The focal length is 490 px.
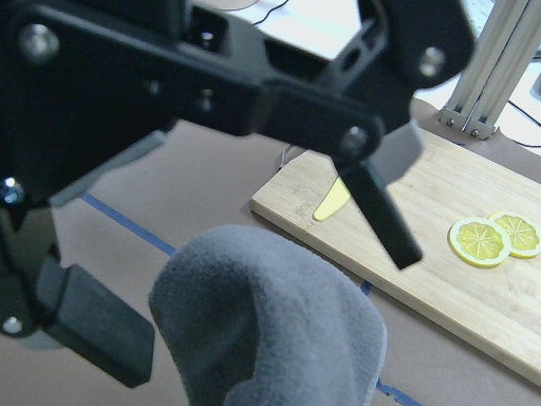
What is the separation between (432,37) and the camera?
115mm

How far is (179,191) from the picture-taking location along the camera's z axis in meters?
0.522

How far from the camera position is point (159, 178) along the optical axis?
21.00 inches

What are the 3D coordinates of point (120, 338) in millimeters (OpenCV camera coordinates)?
(-59, 54, 190)

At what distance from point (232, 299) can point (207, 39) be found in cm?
9.2

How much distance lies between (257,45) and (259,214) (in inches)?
15.36

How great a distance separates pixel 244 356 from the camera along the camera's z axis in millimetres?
173

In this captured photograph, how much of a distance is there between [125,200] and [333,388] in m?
0.392

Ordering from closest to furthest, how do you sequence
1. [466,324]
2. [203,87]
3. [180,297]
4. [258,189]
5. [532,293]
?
[203,87] → [180,297] → [466,324] → [532,293] → [258,189]

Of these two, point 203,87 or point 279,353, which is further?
point 279,353

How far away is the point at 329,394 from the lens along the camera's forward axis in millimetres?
152

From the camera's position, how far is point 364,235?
0.491 metres

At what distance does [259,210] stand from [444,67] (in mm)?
395

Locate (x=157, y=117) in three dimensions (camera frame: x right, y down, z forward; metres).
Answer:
(-0.027, -0.020, 0.116)

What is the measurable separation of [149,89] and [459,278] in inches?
16.81

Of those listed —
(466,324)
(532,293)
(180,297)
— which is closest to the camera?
(180,297)

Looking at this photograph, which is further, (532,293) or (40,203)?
(532,293)

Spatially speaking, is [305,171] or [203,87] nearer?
[203,87]

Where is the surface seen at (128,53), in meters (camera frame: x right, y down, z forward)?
(-0.030, -0.031, 0.102)

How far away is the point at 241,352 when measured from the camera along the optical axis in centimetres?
17.4

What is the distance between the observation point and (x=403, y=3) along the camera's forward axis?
0.110m

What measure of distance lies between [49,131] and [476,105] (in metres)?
0.598

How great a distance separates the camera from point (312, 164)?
553 millimetres
